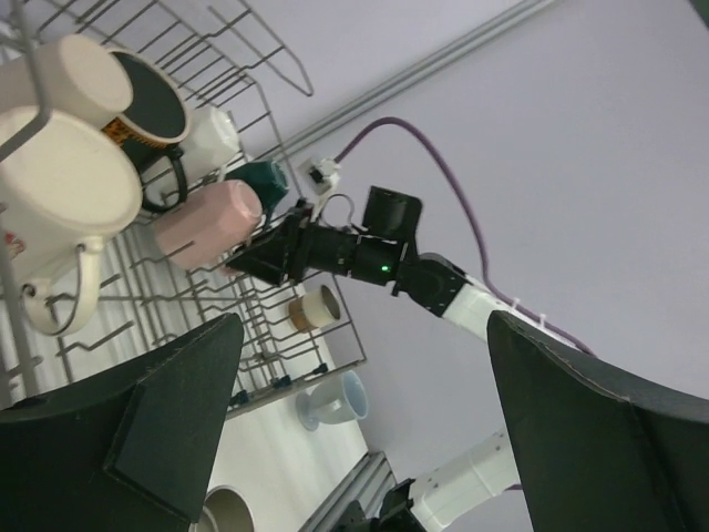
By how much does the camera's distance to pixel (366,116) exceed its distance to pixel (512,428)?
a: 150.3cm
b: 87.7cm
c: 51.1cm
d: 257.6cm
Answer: b
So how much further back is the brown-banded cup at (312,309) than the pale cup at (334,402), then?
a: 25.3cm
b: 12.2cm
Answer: b
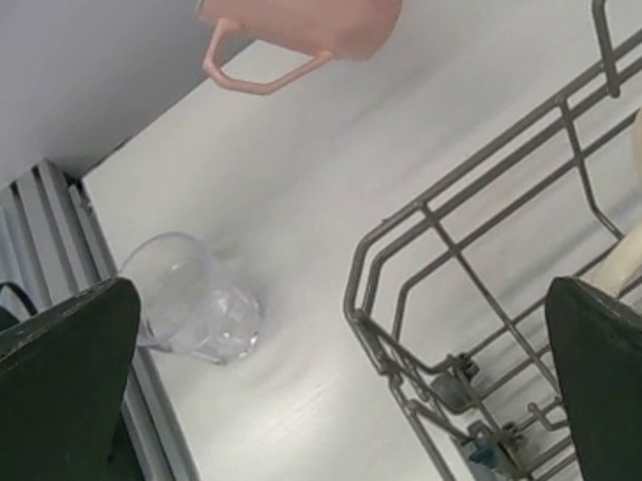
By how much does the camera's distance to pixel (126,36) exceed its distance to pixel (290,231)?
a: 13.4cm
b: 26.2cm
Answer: a
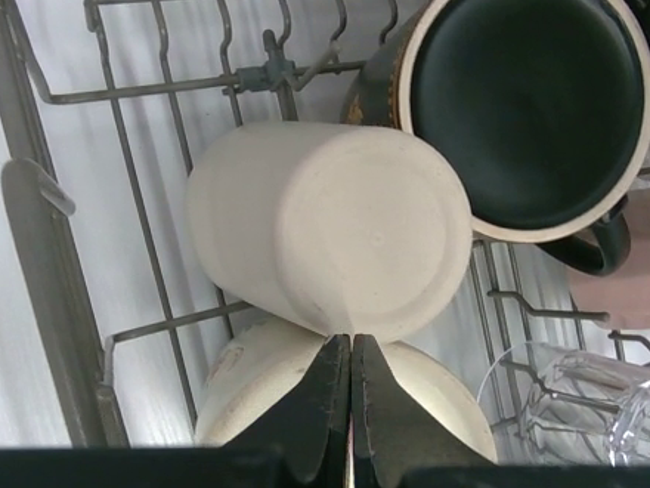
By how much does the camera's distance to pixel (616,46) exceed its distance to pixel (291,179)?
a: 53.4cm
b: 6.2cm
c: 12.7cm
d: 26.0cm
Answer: b
